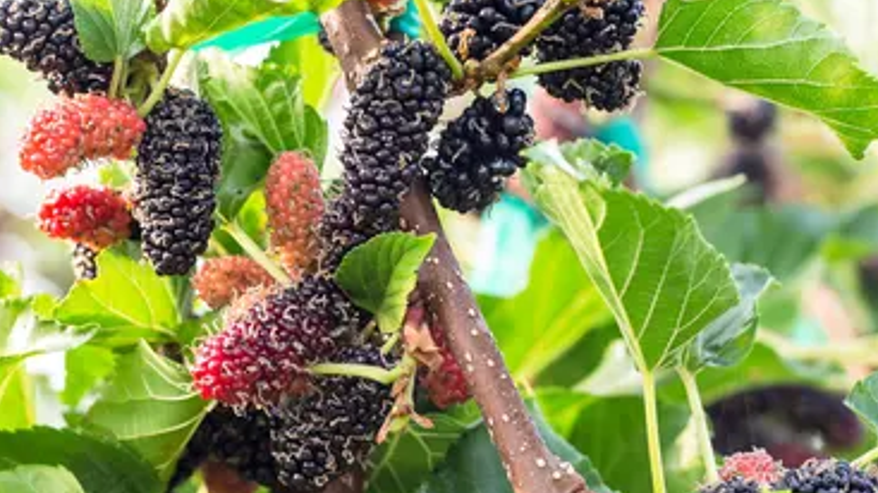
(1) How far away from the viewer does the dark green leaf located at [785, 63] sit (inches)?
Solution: 16.2 in
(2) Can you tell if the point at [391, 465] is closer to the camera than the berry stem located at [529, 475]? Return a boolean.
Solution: False
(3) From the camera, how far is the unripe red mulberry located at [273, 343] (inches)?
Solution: 16.2 in
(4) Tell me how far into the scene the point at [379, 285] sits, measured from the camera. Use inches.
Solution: 16.2 in
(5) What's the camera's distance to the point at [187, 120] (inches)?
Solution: 16.6 in
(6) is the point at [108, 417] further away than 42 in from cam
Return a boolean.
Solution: False
